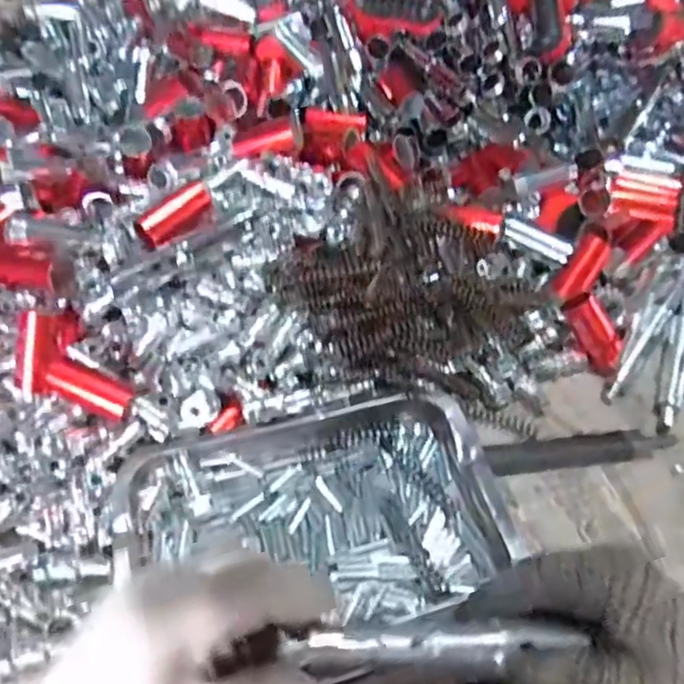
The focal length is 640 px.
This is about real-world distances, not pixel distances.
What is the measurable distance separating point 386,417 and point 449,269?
13.5 cm

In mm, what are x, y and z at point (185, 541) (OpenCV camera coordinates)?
(-108, 137, 442)

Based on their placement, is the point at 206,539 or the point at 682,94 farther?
the point at 682,94

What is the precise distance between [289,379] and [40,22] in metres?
0.664

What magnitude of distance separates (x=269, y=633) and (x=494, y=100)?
0.664 meters

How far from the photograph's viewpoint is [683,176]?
2.238 ft

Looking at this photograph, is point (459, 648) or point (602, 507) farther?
point (602, 507)

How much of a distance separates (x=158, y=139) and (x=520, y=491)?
1.488 ft

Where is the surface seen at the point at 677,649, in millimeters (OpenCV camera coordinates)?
(131, 120, 250)

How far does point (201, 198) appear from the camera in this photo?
529mm

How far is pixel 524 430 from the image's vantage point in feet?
1.661

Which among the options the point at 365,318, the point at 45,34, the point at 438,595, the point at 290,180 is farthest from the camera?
the point at 45,34

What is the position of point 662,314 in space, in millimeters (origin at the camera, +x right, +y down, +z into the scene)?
(275, -24, 552)

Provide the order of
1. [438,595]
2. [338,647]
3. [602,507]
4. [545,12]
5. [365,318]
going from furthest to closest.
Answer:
1. [545,12]
2. [365,318]
3. [602,507]
4. [438,595]
5. [338,647]

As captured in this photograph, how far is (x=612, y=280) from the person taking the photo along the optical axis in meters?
0.610

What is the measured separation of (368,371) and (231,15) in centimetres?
54.4

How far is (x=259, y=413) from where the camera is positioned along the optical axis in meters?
0.477

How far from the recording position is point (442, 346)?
0.529 m

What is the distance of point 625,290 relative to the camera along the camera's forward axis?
595 mm

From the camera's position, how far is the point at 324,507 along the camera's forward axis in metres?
0.458

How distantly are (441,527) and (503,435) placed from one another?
10.0 cm

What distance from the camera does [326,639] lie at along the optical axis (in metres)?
0.270
